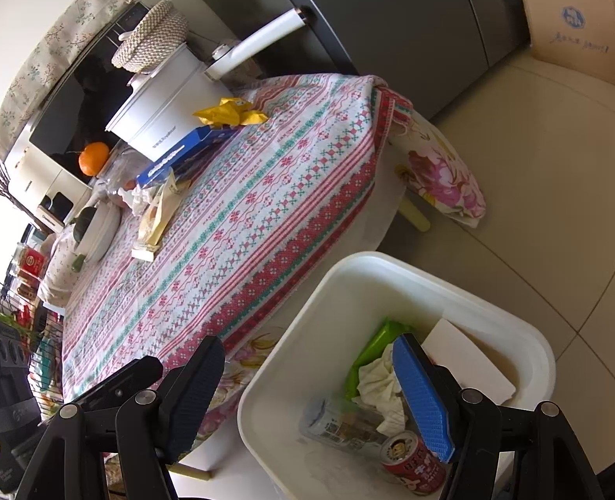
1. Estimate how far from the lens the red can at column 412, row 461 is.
approximately 22.4 cm
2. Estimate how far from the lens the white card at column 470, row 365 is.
approximately 22.4 cm
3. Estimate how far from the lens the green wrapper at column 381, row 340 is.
approximately 34.5 cm
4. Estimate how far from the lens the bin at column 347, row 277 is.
approximately 27.8 cm
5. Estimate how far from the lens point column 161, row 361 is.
approximately 27.4 cm
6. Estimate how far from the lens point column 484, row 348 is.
approximately 23.2 cm
